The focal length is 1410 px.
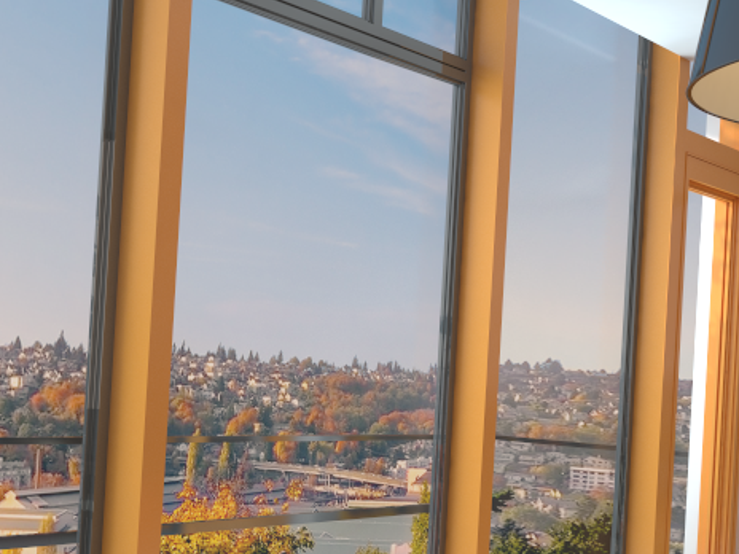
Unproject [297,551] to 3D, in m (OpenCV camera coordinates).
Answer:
(-0.29, 1.10, 5.59)

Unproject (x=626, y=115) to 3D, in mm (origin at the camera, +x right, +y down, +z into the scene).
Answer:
(1418, -892, 8038)

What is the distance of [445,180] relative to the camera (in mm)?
6477

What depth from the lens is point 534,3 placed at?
281 inches

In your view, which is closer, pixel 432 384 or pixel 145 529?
pixel 145 529

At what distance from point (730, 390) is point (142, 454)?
209 inches

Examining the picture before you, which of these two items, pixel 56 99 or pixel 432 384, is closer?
pixel 56 99

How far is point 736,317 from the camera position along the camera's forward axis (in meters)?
9.00

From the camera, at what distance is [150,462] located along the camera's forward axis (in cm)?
461

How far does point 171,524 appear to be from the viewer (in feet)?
16.3

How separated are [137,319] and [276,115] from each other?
119 centimetres

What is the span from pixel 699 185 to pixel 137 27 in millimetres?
4704

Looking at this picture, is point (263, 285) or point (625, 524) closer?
point (263, 285)

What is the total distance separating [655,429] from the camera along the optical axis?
316 inches

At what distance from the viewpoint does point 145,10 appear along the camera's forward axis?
4.73 m

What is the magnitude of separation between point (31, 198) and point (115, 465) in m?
0.93

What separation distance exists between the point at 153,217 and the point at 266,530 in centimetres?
146

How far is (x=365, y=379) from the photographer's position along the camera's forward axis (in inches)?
235

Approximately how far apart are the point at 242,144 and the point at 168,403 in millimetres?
1125

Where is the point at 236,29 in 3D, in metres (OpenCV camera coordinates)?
(-0.50, -0.92, 5.26)

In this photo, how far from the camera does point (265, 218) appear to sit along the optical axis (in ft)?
17.7

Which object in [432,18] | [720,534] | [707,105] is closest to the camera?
[707,105]

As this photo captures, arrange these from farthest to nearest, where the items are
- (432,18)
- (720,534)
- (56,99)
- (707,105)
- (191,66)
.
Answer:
1. (720,534)
2. (432,18)
3. (191,66)
4. (56,99)
5. (707,105)
